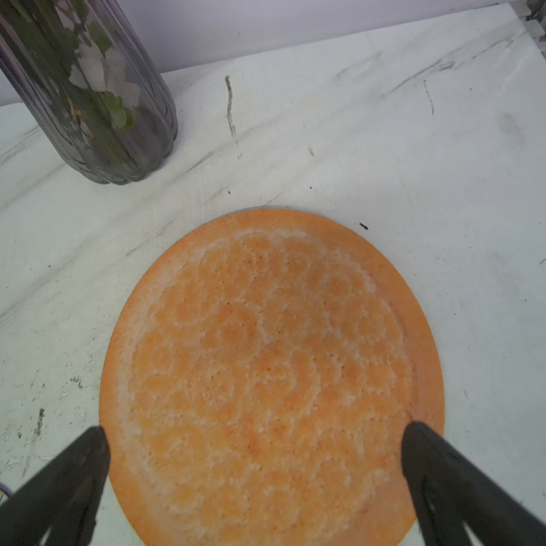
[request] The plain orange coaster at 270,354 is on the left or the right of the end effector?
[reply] Right.
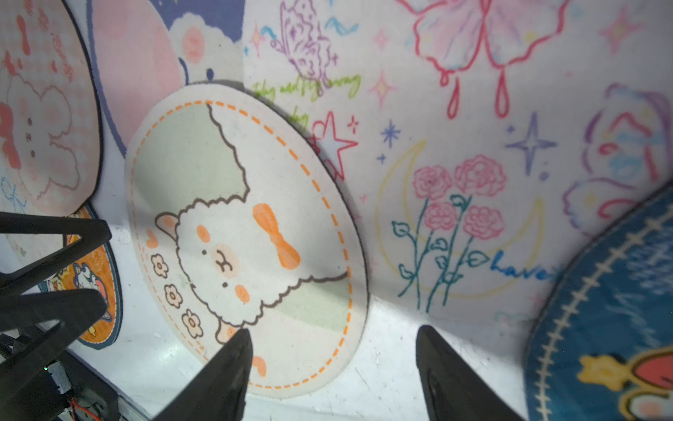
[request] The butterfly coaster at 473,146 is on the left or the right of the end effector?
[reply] Right.
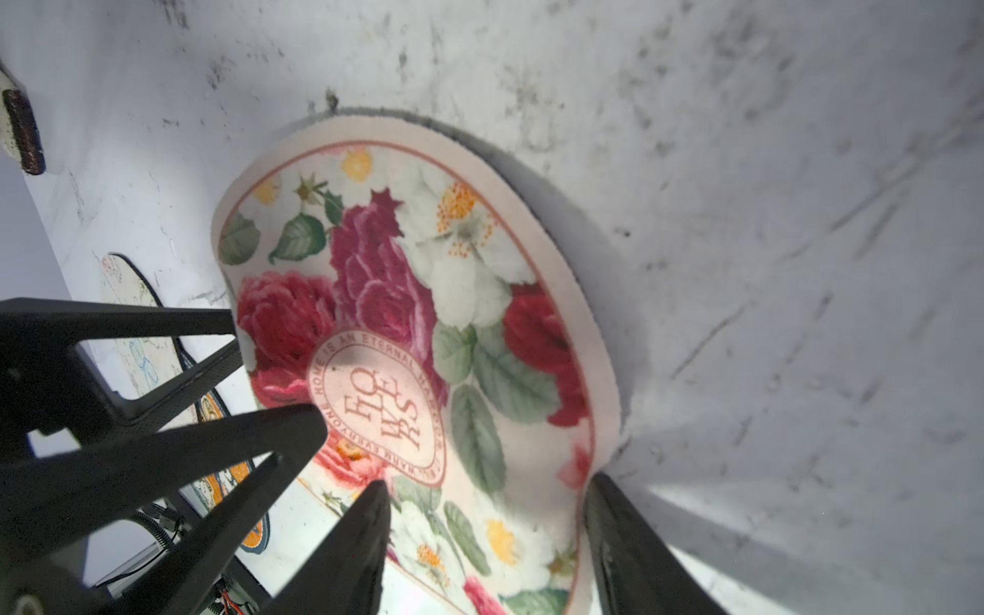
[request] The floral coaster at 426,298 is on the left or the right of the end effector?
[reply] Left.
